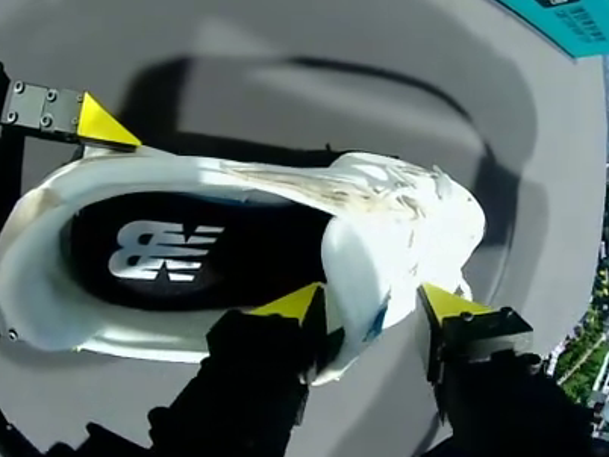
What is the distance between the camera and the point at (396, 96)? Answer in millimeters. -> 230 millimeters.
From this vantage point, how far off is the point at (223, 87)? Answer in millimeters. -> 181 millimeters.
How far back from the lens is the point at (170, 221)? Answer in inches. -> 5.8 inches.
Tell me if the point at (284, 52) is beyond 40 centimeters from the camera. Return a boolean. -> False
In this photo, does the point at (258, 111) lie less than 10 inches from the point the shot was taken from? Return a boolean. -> True
